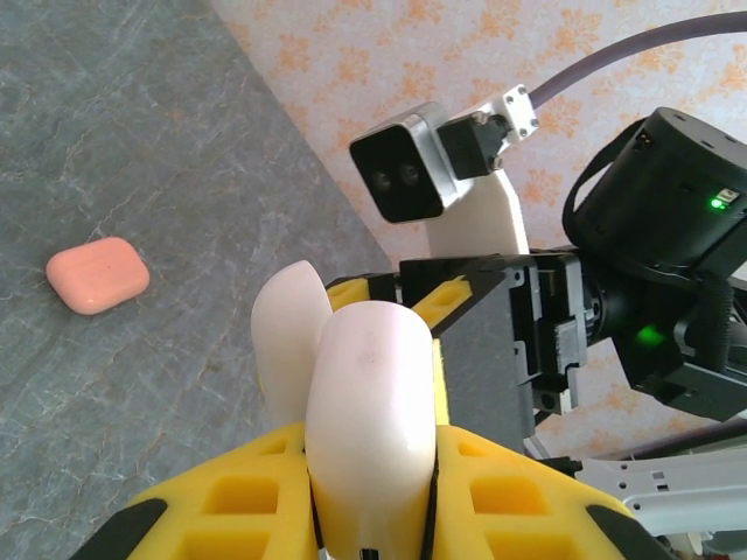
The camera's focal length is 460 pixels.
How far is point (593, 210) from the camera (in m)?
0.214
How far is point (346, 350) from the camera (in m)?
0.073
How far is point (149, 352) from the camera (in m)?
0.321
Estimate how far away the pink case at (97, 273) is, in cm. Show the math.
True size ~ 5.6 cm
Opposite edges: (57, 293), (137, 255)
Size in the image = sqrt((137 - 57)**2 + (293 - 255)**2) = 89 px
Depth = focal length * true size / size in the image = 460 * 5.6 / 89 = 28.9 cm
